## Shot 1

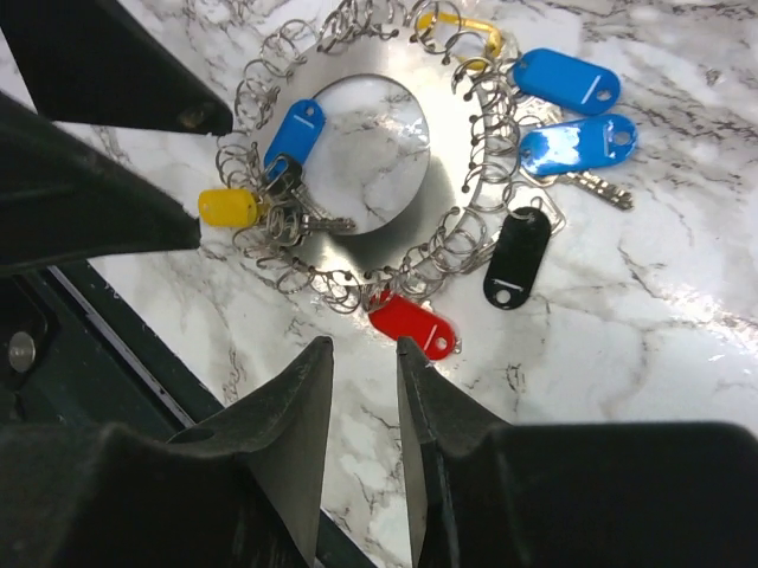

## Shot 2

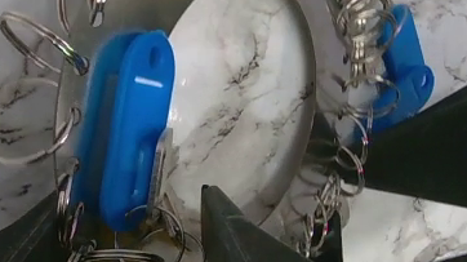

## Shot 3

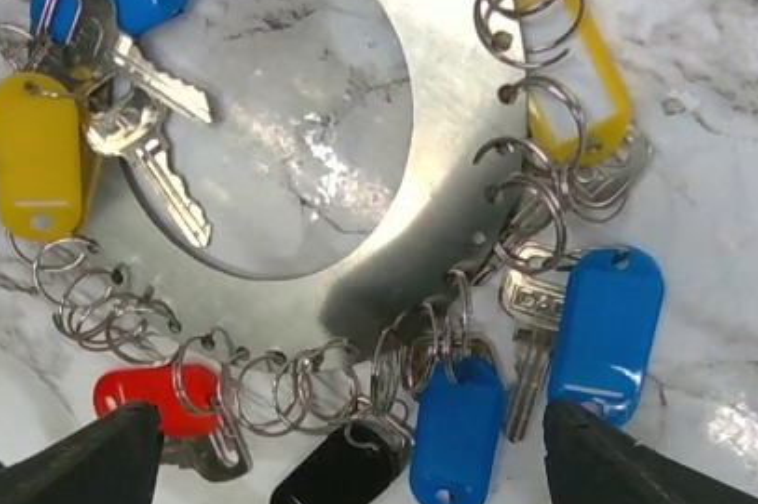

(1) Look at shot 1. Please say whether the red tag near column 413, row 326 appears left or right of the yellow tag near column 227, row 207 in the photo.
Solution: Right
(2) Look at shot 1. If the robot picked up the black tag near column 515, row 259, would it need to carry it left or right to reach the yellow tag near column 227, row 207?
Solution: Left
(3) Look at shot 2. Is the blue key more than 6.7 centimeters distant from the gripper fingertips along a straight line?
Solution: No
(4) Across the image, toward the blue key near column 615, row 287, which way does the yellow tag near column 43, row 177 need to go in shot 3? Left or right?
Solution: Right
